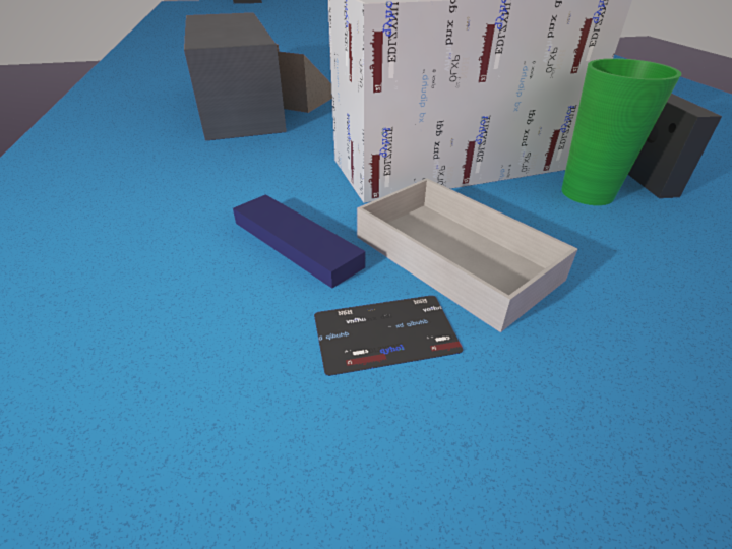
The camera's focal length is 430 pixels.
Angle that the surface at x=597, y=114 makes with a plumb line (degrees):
5°
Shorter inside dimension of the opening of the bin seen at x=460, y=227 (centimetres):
8 cm
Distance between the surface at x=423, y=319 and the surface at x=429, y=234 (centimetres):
10 cm
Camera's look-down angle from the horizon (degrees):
39°
